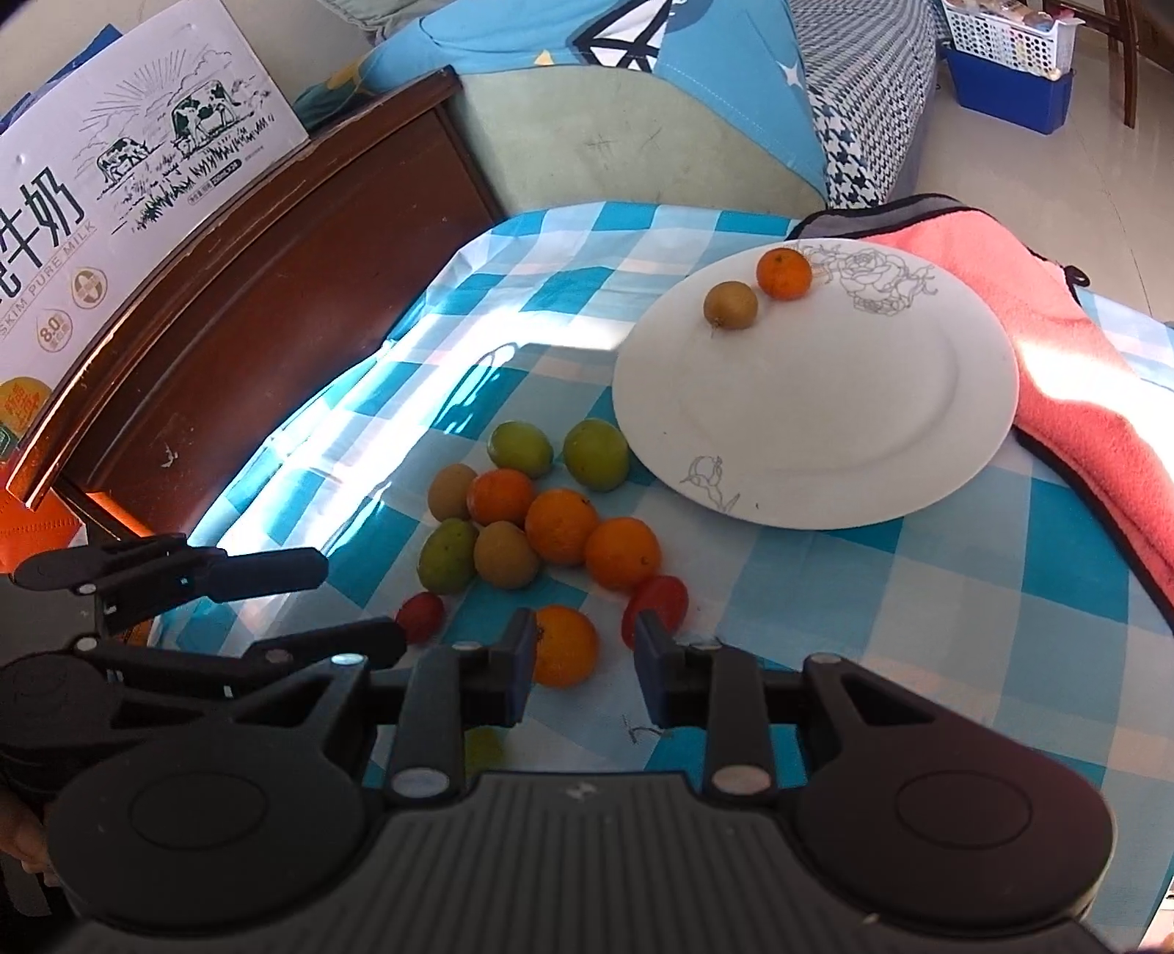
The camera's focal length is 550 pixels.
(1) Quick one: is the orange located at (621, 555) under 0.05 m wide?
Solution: yes
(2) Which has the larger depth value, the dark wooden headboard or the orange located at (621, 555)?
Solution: The dark wooden headboard is more distant.
